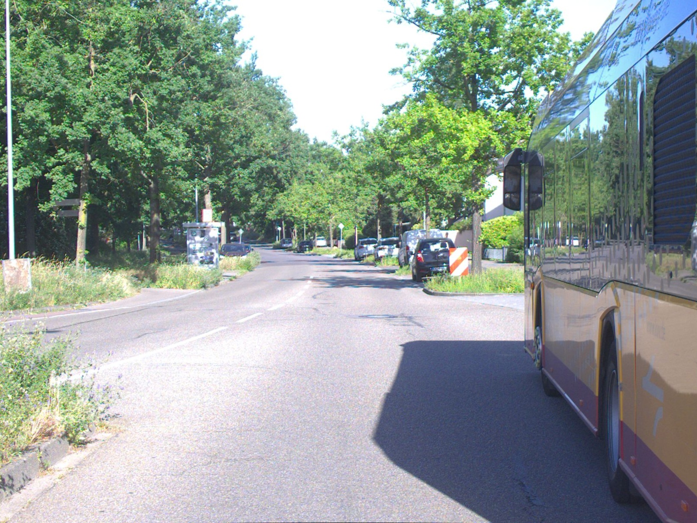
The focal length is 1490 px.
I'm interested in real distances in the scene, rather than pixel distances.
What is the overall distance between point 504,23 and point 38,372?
32.9 m

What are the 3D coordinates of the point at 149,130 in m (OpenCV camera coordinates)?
(-6.15, -4.02, 45.98)

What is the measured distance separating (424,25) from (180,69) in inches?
282

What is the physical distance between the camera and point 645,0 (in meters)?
8.07

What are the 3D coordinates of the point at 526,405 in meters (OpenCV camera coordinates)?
(1.66, 1.33, 13.89)

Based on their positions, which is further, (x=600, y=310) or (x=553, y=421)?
(x=553, y=421)

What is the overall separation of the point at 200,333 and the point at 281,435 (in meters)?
13.1

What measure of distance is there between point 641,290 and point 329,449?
12.7ft

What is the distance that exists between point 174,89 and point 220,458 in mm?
40703

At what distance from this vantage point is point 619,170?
9.42m

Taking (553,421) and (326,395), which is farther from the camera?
(326,395)

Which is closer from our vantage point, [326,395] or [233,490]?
[233,490]

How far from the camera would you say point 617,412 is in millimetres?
9031

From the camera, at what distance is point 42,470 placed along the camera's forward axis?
9.36 metres

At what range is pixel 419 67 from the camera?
4216 centimetres

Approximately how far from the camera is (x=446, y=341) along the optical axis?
22.3 meters

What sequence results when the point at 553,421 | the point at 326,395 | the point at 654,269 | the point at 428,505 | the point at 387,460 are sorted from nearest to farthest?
the point at 654,269
the point at 428,505
the point at 387,460
the point at 553,421
the point at 326,395

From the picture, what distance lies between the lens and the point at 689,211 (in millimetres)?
5979

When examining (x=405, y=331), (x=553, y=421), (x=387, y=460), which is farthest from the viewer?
(x=405, y=331)

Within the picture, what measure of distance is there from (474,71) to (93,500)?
33430mm

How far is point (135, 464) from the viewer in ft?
33.5

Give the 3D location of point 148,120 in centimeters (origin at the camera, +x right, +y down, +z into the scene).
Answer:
(-608, -424, 4531)

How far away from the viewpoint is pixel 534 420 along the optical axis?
12.8 meters
